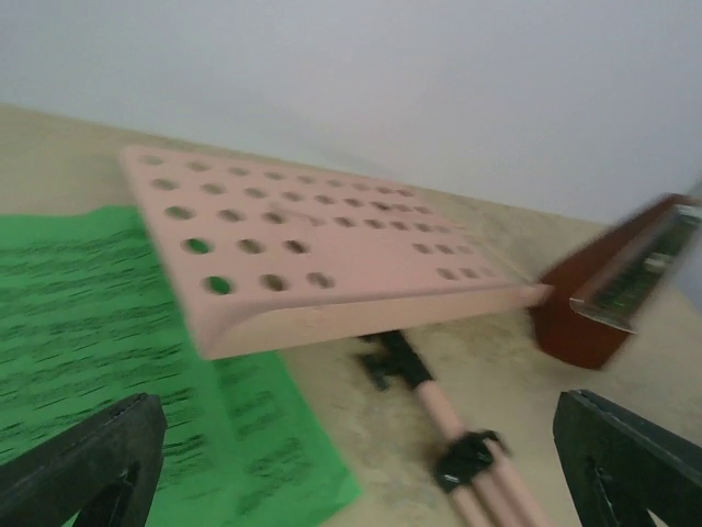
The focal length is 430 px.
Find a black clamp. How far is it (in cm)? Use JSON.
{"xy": [468, 456], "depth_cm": 32.2}
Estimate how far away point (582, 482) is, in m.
0.084
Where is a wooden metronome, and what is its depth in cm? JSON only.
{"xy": [603, 284], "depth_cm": 44.3}
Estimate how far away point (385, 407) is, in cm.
37.0
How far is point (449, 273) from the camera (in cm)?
46.5
